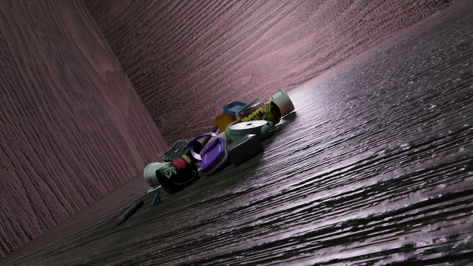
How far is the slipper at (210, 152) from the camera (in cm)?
103.5
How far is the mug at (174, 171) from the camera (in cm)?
99.9
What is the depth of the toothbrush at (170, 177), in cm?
117.6
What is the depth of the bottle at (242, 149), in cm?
93.0
